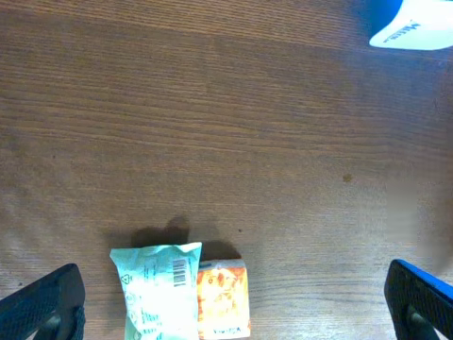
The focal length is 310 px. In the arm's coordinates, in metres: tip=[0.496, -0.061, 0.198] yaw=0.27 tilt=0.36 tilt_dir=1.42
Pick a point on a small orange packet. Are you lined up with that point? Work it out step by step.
Small orange packet: pixel (222, 281)
Spot straight below the gripper: (204, 177)
Error right in the image ~ 0.015 m
Error up in the image ~ -0.096 m
Image right, in the arm's axes = (cos(yaw), sin(yaw)) = (cos(0.27), sin(0.27)) = (0.964, 0.267)
Image up, in the arm's axes = (-sin(yaw), cos(yaw)) = (-0.267, 0.964)
Move = error right * image right + error up * image up = 0.015 * (0.964, 0.267) + (-0.096) * (-0.267, 0.964) = (0.040, -0.089) m
New position = tip + move = (0.496, -0.061) + (0.040, -0.089) = (0.536, -0.150) m
Length of the move = sqrt(0.040**2 + (-0.089)**2) = 0.098 m
Lined up (within 0.02 m)? 0.098 >= 0.02, so no
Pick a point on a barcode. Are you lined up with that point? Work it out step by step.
Barcode: pixel (180, 263)
Spot straight below the gripper: (204, 177)
Error right in the image ~ -0.023 m
Error up in the image ~ -0.075 m
Image right, in the arm's axes = (cos(yaw), sin(yaw)) = (cos(0.27), sin(0.27)) = (0.964, 0.267)
Image up, in the arm's axes = (-sin(yaw), cos(yaw)) = (-0.267, 0.964)
Move = error right * image right + error up * image up = -0.023 * (0.964, 0.267) + (-0.075) * (-0.267, 0.964) = (-0.002, -0.078) m
New position = tip + move = (0.496, -0.061) + (-0.002, -0.078) = (0.494, -0.139) m
Length of the move = sqrt((-0.002)**2 + (-0.078)**2) = 0.078 m
Lined up (within 0.02 m)? 0.078 >= 0.02, so no
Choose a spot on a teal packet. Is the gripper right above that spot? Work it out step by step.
Teal packet: pixel (157, 269)
Spot straight below the gripper: (204, 177)
Error right in the image ~ -0.043 m
Error up in the image ~ -0.078 m
Image right, in the arm's axes = (cos(yaw), sin(yaw)) = (cos(0.27), sin(0.27)) = (0.964, 0.267)
Image up, in the arm's axes = (-sin(yaw), cos(yaw)) = (-0.267, 0.964)
Move = error right * image right + error up * image up = -0.043 * (0.964, 0.267) + (-0.078) * (-0.267, 0.964) = (-0.021, -0.087) m
New position = tip + move = (0.496, -0.061) + (-0.021, -0.087) = (0.475, -0.148) m
Length of the move = sqrt((-0.021)**2 + (-0.087)**2) = 0.089 m
Lined up (within 0.02 m)? 0.089 >= 0.02, so no
